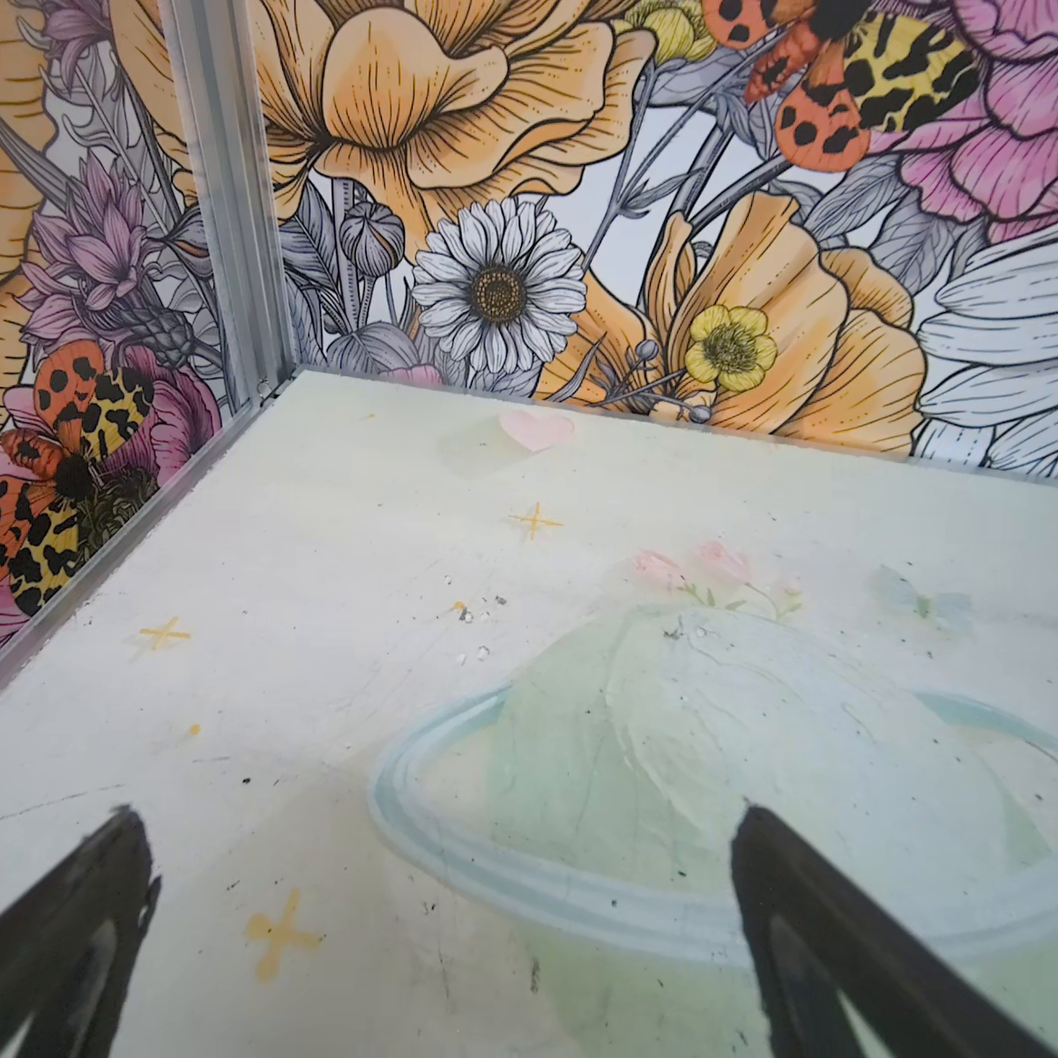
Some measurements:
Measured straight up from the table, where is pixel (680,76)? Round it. 20 cm
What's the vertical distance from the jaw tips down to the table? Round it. 11 cm
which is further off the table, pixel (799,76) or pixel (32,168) pixel (799,76)
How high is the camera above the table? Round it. 21 cm
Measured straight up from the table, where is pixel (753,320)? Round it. 7 cm
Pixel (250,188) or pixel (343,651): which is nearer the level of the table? pixel (343,651)
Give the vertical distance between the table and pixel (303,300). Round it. 4 cm
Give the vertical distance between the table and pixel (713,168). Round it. 15 cm
